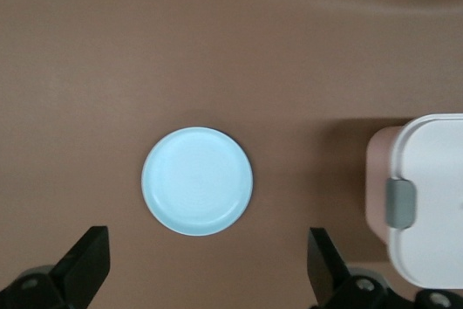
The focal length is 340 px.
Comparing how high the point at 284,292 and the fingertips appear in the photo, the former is lower.
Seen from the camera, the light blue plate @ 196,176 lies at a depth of 0.589m.
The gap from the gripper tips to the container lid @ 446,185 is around 0.415m.
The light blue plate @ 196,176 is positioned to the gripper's left.
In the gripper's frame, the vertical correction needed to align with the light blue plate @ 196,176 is 0.075m down.
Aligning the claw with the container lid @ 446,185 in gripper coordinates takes 0.301m right and 0.051m down.
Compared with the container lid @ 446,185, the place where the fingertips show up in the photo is lower.
